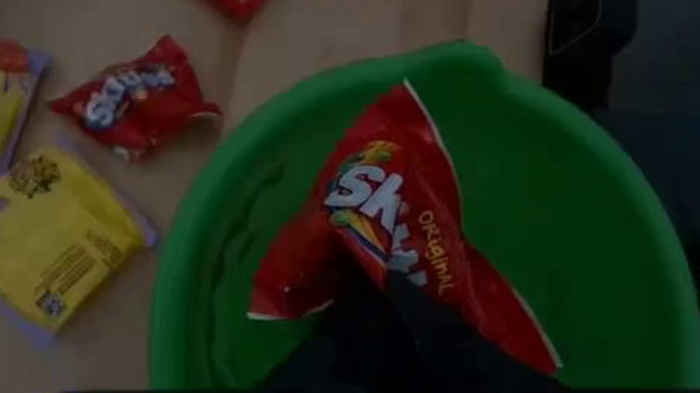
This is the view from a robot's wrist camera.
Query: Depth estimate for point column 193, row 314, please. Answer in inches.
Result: 5 in
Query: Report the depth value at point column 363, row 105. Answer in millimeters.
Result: 158 mm
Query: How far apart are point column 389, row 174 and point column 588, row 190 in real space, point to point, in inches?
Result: 4 in
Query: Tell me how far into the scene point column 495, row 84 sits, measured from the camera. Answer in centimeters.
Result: 16 cm
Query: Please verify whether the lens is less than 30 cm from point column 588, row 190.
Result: Yes
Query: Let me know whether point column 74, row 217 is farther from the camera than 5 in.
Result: Yes
